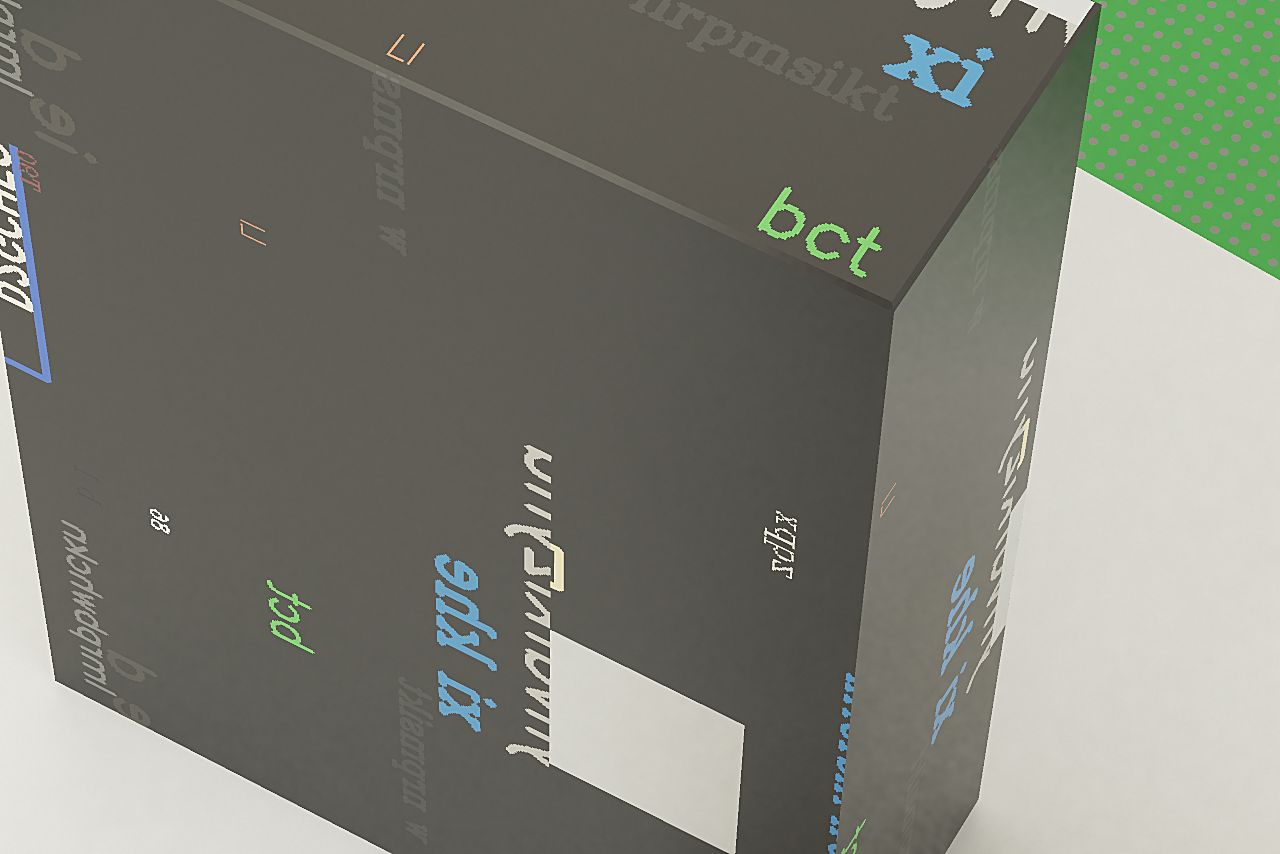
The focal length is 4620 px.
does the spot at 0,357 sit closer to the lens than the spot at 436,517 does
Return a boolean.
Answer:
False
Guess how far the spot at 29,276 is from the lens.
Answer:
Roughly 706 millimeters
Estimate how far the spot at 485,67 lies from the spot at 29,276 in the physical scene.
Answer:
Roughly 118 millimeters
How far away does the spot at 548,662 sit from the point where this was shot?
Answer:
Roughly 711 millimeters
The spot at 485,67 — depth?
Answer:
Roughly 616 millimeters
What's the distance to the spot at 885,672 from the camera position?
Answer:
Roughly 685 millimeters
